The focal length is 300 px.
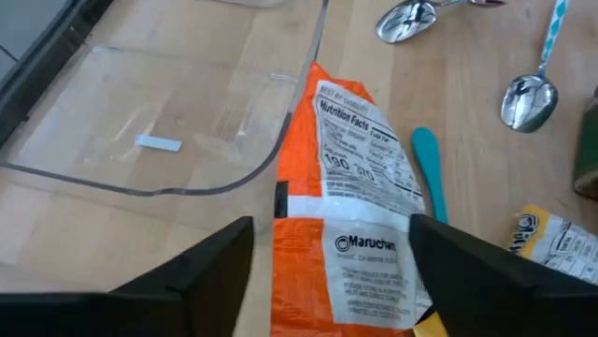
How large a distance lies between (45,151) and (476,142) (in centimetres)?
34.1

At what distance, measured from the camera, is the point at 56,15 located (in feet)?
0.927

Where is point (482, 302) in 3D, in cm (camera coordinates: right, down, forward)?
(4.2, 3.0, 6.9)

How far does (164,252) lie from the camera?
203 millimetres

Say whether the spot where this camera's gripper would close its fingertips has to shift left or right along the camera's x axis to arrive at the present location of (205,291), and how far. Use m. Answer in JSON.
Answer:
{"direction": "left", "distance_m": 0.031}

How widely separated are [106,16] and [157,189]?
0.695 feet

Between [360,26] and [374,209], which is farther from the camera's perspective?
[360,26]

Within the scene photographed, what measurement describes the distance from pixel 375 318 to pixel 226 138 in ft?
0.612

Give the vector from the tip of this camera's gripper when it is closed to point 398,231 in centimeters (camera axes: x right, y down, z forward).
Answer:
(2.6, 0.3, 0.3)

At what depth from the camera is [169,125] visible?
0.247m

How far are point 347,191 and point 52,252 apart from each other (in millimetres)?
215

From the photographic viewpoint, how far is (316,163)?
0.106 metres

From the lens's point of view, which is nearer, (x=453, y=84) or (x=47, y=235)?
(x=47, y=235)

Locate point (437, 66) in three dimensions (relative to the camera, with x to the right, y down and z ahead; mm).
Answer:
(122, -93, 269)

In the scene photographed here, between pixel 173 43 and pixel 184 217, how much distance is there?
176 millimetres

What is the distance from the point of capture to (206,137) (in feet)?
0.793

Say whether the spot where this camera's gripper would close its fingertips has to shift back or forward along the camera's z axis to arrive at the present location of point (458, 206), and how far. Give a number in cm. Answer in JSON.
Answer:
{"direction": "forward", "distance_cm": 10.3}

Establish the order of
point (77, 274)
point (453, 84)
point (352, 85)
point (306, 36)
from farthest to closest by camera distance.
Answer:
point (306, 36)
point (453, 84)
point (77, 274)
point (352, 85)

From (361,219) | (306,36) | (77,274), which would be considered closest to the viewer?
(361,219)

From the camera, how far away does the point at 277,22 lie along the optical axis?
0.298 meters

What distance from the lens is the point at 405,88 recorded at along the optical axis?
259 millimetres

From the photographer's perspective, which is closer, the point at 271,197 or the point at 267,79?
the point at 271,197

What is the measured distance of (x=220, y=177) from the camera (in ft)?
0.742

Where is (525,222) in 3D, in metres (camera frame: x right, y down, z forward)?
(0.138, 0.031, 0.185)

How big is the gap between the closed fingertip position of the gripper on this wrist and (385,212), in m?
0.022

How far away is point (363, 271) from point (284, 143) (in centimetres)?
5.1

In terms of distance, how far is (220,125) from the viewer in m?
0.246
